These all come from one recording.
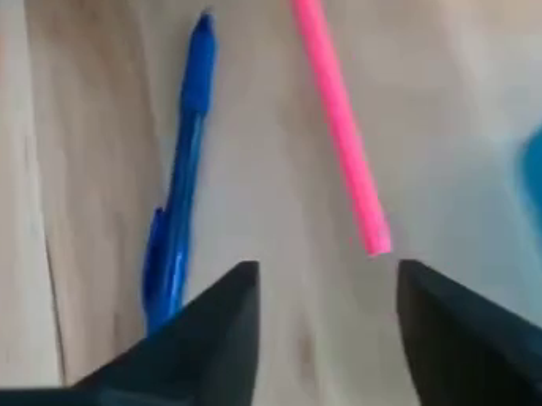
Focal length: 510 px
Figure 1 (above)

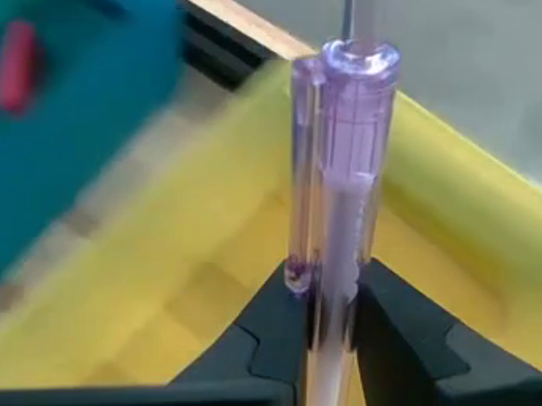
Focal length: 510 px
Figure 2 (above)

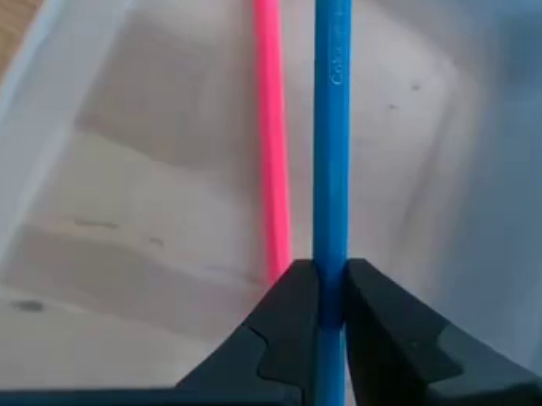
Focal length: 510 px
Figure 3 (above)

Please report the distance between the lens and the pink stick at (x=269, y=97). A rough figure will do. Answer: 16 centimeters
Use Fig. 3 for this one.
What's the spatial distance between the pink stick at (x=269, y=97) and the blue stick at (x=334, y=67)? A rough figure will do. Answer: 6 centimeters
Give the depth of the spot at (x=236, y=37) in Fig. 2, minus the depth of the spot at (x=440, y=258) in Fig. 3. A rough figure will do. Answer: 6 centimeters
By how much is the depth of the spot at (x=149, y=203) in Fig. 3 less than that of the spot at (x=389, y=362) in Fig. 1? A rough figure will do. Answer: 4 centimeters
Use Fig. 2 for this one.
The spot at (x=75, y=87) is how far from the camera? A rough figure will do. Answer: 18 centimeters
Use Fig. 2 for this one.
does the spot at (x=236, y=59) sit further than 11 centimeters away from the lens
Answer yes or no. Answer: yes
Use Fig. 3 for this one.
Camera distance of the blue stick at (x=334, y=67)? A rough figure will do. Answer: 10 centimeters
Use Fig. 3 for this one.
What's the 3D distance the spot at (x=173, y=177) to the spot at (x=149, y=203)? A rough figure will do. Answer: 1 centimeter
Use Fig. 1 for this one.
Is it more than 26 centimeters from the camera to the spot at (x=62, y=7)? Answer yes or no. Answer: no
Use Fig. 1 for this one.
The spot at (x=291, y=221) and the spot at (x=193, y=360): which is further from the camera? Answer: the spot at (x=291, y=221)
